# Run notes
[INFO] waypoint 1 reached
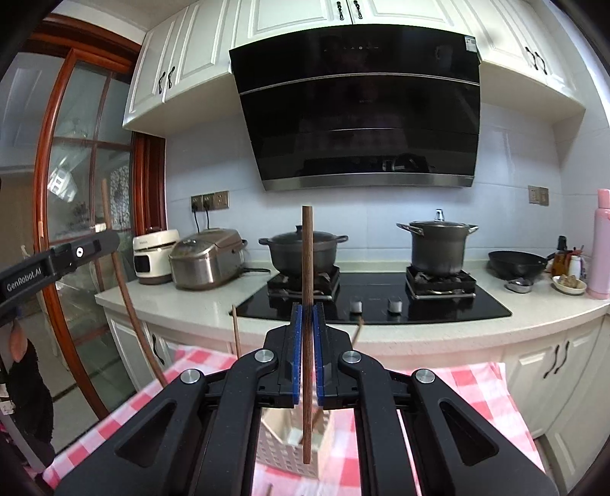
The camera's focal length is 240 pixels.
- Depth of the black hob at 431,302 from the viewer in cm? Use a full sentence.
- The camera is separated from the black hob at 431,302 by 61.1 centimetres.
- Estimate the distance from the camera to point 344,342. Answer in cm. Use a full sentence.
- The camera is separated from point 344,342 by 9.2 centimetres.
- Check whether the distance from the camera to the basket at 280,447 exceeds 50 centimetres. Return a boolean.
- False
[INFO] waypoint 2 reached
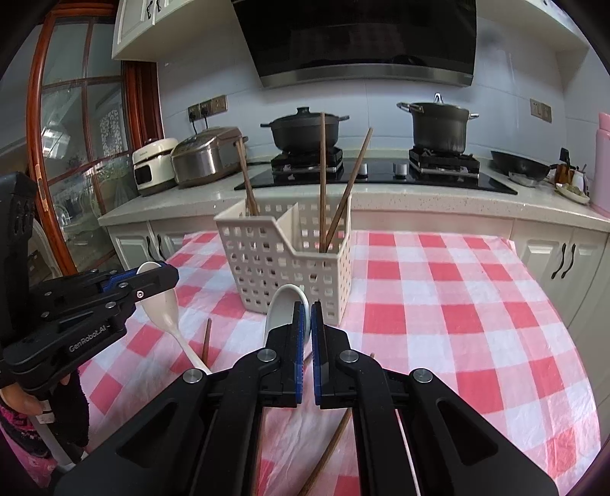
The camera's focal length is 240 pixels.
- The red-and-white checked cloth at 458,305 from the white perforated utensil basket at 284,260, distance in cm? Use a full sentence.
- The white perforated utensil basket at 284,260 lies at a distance from the red-and-white checked cloth at 458,305 of about 25.4 centimetres.
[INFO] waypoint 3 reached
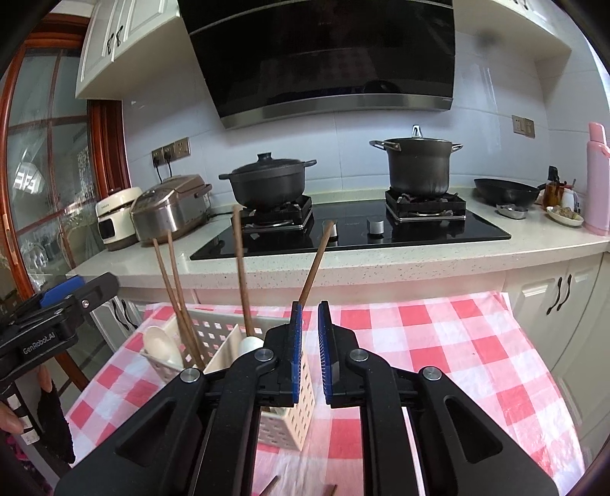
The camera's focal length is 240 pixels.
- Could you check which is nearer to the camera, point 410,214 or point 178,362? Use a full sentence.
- Of point 410,214 and point 178,362, the lower depth value goes to point 178,362.
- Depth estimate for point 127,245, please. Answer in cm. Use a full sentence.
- In camera coordinates, point 127,245 has a depth of 80.1 centimetres.
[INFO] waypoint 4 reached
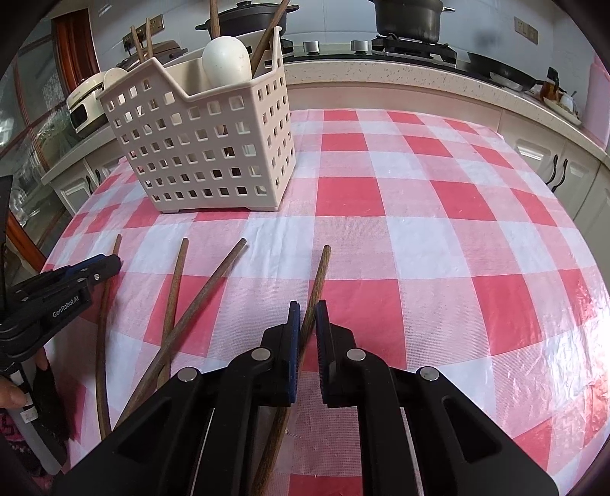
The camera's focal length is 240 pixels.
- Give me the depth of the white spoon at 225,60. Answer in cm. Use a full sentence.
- In camera coordinates, the white spoon at 225,60 has a depth of 11.9 centimetres.
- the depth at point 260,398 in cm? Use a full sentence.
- Point 260,398 lies at roughly 6.5 centimetres from the camera.
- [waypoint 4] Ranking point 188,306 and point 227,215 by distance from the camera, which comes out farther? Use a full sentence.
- Comparing how far point 188,306 and point 227,215 are from the camera, the farther is point 227,215.
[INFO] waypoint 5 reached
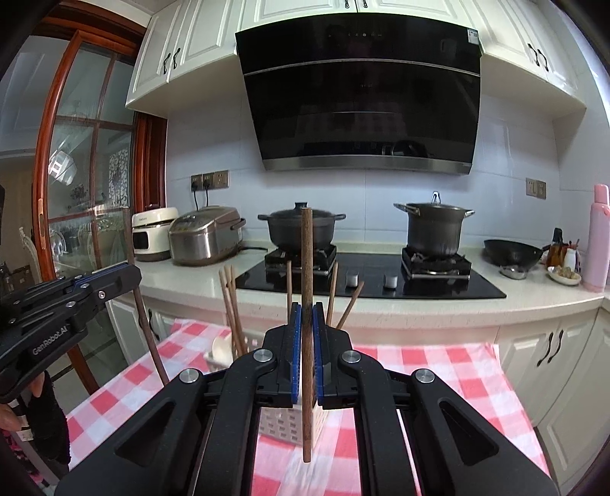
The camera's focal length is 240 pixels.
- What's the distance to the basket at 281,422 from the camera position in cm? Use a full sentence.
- Measured from the camera, the basket at 281,422 is 24.6 centimetres away.
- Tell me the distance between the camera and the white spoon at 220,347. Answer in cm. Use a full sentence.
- The white spoon at 220,347 appears at a camera distance of 27.5 centimetres.
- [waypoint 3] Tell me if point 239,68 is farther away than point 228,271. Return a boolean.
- True
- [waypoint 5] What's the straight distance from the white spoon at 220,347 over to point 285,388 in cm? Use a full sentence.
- Measured point to point, the white spoon at 220,347 and point 285,388 are 25.0 centimetres apart.
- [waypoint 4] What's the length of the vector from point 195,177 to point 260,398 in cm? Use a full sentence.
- The Euclidean distance from point 195,177 to point 260,398 measures 17.2 centimetres.
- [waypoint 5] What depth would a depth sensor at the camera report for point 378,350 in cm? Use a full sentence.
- From the look of it, point 378,350 is 48.4 centimetres from the camera.
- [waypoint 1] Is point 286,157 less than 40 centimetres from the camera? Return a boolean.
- False
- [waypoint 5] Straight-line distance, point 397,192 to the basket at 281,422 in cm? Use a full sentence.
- Point 397,192 and the basket at 281,422 sit about 97.5 centimetres from each other.
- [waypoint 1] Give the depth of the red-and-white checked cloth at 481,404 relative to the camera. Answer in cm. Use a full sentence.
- The camera is separated from the red-and-white checked cloth at 481,404 by 29.4 centimetres.
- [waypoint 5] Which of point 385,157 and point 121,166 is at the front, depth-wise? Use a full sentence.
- Between point 385,157 and point 121,166, the one more in the foreground is point 385,157.
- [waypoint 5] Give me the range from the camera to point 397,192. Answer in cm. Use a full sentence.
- The distance between the lens and point 397,192 is 96.8 centimetres.
